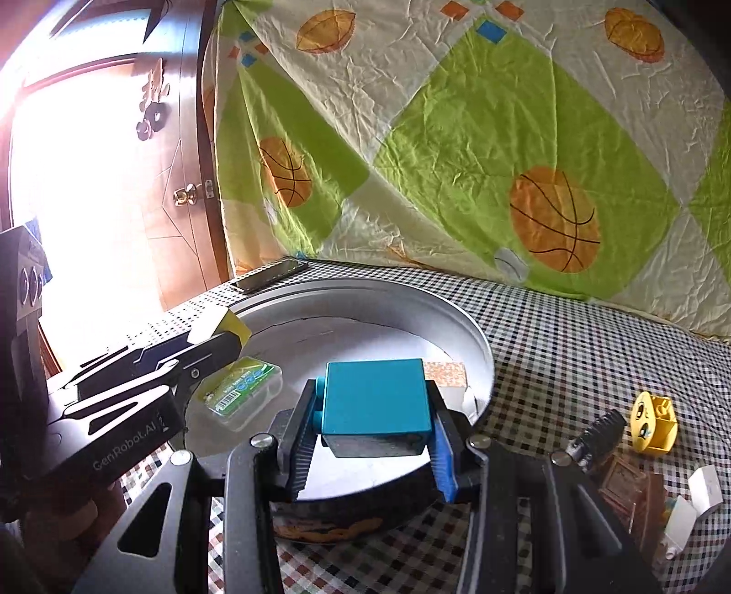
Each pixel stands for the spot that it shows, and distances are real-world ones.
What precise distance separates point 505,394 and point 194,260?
93.3 centimetres

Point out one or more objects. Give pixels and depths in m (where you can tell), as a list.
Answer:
- teal toy brick (375, 402): 0.096 m
- yellow toy brick (654, 423)
- yellow block (231, 326): 0.154 m
- green-labelled plastic case (242, 389): 0.214 m
- small speckled box (446, 373): 0.198 m

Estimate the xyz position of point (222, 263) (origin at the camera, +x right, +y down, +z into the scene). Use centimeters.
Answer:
(-43.1, -15.0, 74.0)

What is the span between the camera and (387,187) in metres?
0.460

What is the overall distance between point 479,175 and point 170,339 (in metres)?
0.426

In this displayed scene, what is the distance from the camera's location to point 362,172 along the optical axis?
1.536ft

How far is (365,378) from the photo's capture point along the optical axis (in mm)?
103

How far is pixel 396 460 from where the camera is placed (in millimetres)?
181

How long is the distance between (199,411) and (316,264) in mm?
436

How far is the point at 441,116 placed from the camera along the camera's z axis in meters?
0.339

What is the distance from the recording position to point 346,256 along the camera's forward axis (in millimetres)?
556

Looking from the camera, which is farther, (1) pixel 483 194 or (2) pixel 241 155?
(2) pixel 241 155

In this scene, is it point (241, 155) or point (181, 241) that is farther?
point (181, 241)

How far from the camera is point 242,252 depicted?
678 mm

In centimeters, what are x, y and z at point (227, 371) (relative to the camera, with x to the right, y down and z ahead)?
(-13.2, 5.3, 23.5)

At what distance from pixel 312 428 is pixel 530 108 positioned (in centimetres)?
45.1

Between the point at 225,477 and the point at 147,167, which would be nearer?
the point at 225,477

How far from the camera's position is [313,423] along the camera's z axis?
0.095 m
